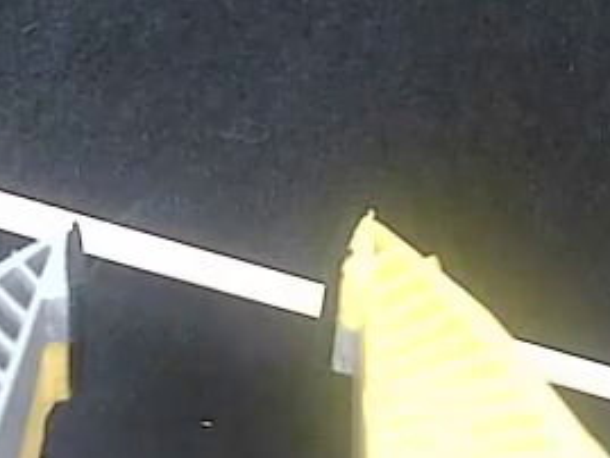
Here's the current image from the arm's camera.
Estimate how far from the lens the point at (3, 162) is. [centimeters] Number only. 16.2
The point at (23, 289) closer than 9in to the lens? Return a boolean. true
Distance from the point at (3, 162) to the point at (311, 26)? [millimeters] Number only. 58
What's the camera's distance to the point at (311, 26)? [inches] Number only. 7.0
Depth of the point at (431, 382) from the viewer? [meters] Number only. 0.106
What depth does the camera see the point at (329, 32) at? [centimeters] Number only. 18.0
